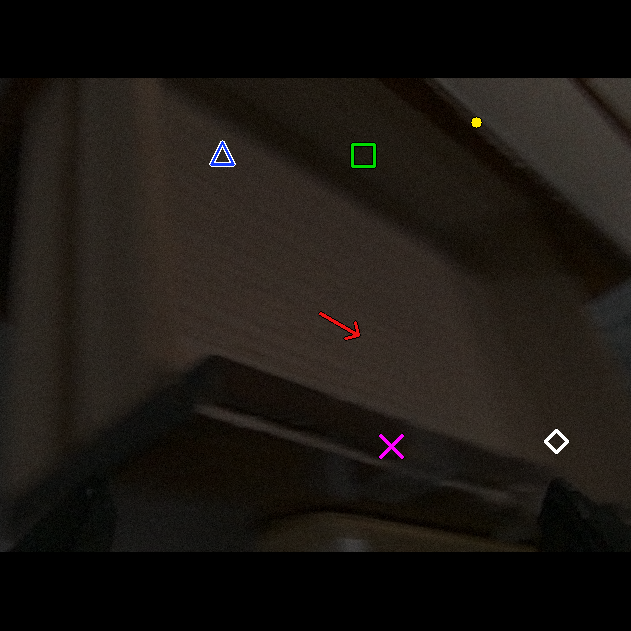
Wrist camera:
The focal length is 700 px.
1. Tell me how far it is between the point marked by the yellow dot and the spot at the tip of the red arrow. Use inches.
roughly 5 inches
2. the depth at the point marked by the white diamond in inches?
Maybe 16 inches.
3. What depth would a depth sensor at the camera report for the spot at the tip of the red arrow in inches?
13 inches from the camera.
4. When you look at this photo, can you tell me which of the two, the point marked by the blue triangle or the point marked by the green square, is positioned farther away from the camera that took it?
The point marked by the green square is the more distant one.
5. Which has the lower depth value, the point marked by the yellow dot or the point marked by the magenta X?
The point marked by the magenta X sits closer.
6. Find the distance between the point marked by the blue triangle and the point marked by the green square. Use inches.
Somewhere around 4 inches.
